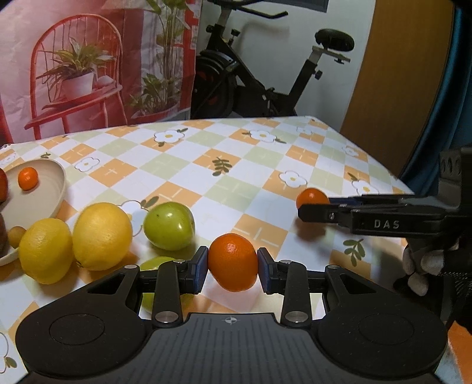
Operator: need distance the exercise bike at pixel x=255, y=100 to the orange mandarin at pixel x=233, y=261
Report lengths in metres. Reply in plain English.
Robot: distance from the exercise bike at pixel x=255, y=100 to the orange mandarin at pixel x=233, y=261 is roughly 1.235 m
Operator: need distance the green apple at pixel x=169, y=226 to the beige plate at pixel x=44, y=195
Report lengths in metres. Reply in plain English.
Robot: distance from the green apple at pixel x=169, y=226 to the beige plate at pixel x=44, y=195 is roughly 0.207 m
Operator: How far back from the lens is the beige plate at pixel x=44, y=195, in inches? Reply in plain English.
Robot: In this image, the depth of the beige plate at pixel x=44, y=195 is roughly 8.6 in.
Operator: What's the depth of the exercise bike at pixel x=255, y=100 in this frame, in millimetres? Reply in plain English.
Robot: Looking through the camera, the exercise bike at pixel x=255, y=100 is about 1194 mm away.
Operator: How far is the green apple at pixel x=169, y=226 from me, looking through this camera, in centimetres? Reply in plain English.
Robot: Along the camera's viewing axis, the green apple at pixel x=169, y=226 is 18.1 cm out.
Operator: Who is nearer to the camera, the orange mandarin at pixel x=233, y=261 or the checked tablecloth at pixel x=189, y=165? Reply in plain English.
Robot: In the depth comparison of the orange mandarin at pixel x=233, y=261 and the checked tablecloth at pixel x=189, y=165, the closer one is the orange mandarin.
